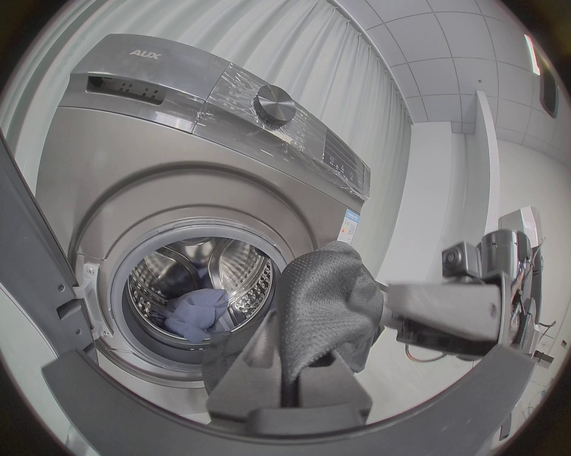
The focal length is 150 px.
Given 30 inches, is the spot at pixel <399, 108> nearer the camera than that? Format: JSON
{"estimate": false}
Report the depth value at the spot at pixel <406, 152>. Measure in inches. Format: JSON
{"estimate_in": 75.0}
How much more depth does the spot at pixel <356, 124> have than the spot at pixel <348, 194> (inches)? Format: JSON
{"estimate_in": 29.9}
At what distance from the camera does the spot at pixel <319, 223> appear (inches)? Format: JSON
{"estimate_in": 11.1}
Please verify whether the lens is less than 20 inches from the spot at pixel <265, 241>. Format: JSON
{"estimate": true}
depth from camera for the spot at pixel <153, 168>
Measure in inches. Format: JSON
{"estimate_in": 5.1}
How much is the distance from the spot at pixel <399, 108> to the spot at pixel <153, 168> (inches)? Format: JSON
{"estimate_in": 112.7}
